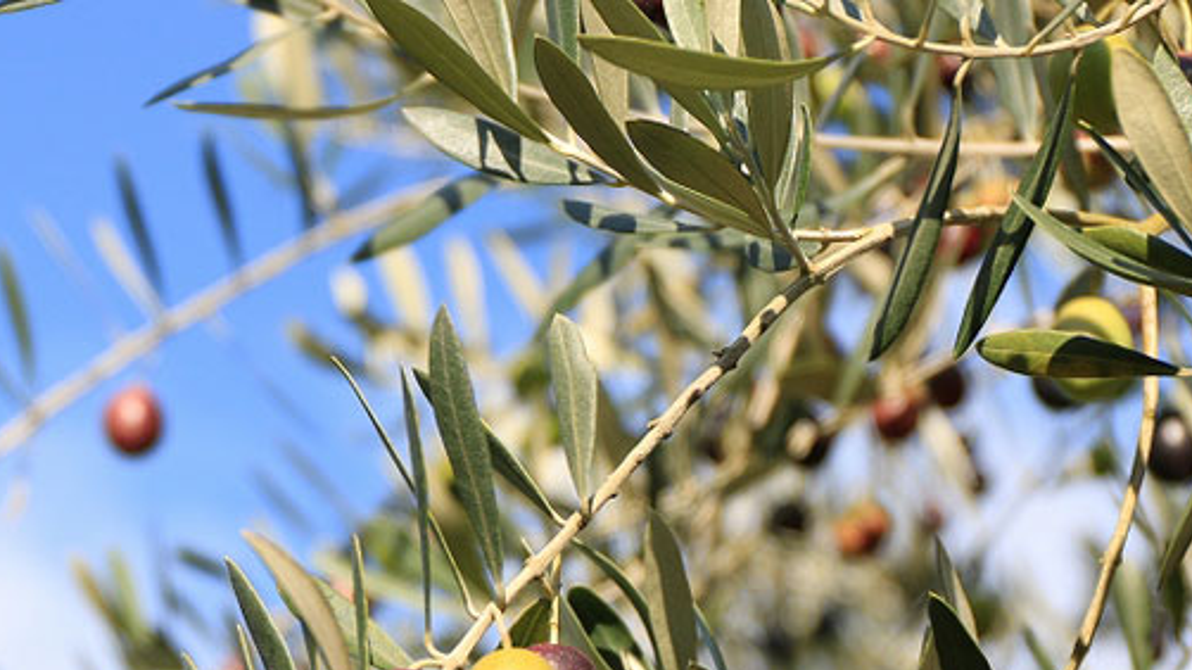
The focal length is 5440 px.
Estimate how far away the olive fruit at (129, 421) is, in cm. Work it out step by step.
Endpoints: (134, 384), (134, 459)
Physical span ≈ 4.1 cm
Span in pixels = 459 − 384 = 75 px
Depth = focal length × physical span / span in pixels = 5440 × 4.1 / 75 = 297.4 cm
